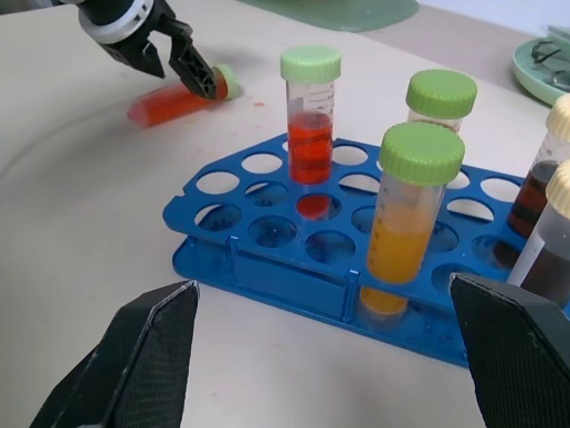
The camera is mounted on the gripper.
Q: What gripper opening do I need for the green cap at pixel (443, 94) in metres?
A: around 0.033 metres
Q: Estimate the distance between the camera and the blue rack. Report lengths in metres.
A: around 0.240 metres
